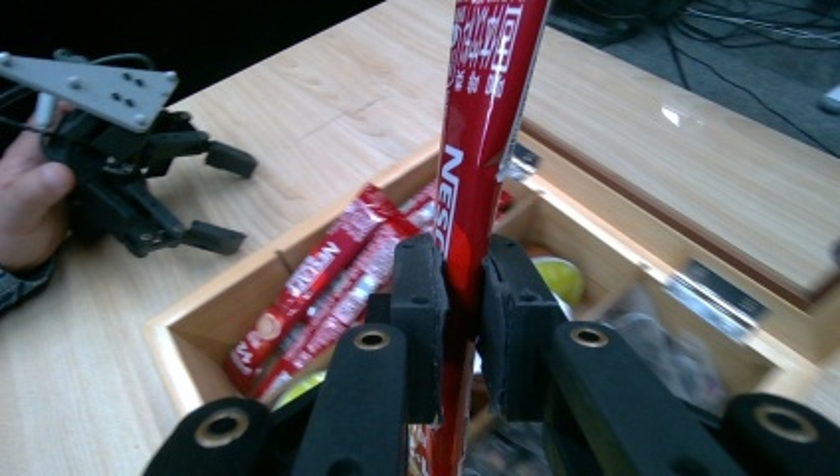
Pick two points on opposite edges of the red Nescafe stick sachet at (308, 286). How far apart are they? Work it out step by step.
Physical size ~ 14.3 cm
Edges: (232, 380), (384, 194)
Size in pixels = sqrt((384 - 232)**2 + (380 - 194)**2) = 240 px
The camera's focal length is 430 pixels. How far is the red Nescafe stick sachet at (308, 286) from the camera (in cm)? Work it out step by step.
Depth = focal length * physical size / size in pixels = 430 * 14.3 / 240 = 25.6 cm
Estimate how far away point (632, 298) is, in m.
0.209
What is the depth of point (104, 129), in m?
0.266
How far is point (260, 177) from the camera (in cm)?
38.7
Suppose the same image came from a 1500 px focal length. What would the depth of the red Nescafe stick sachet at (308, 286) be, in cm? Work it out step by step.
Depth = focal length * physical size / size in pixels = 1500 * 14.3 / 240 = 89.4 cm
